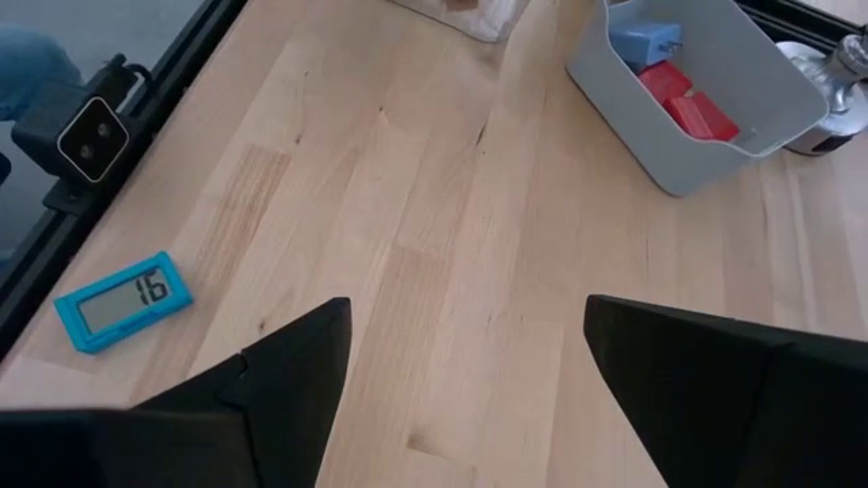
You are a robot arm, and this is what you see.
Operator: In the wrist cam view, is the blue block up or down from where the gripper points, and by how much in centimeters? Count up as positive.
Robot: 9.0
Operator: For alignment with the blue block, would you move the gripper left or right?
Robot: right
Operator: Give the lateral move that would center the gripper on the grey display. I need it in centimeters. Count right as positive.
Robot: -18.9
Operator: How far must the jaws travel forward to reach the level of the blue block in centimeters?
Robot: 36.4
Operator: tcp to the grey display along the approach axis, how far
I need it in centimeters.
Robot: 14.2
